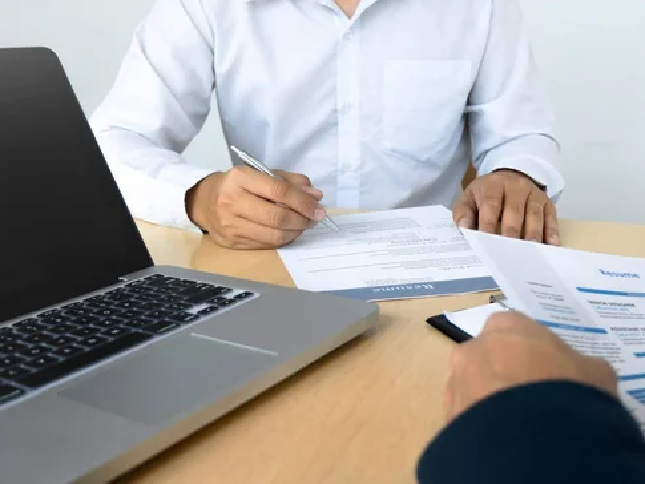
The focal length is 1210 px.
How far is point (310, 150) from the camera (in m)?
1.69
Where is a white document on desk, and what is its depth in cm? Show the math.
Pixel: (387, 257)
Opposite edges: (278, 251), (478, 257)
Size in pixels = sqrt((478 - 278)**2 + (257 - 251)**2) = 200 px
Real size ~ 19.7 cm
Distance from the camera = focal length * real size / size in pixels = 1210 * 19.7 / 200 = 119.2 cm
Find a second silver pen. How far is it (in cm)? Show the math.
Pixel: (273, 174)
Opposite edges: (229, 146), (338, 230)
Size in pixels = sqrt((338 - 229)**2 + (230 - 146)**2) = 138 px
Real size ~ 14.7 cm
Distance from the camera = focal length * real size / size in pixels = 1210 * 14.7 / 138 = 128.9 cm
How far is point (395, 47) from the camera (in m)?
1.66
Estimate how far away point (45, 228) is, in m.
1.04
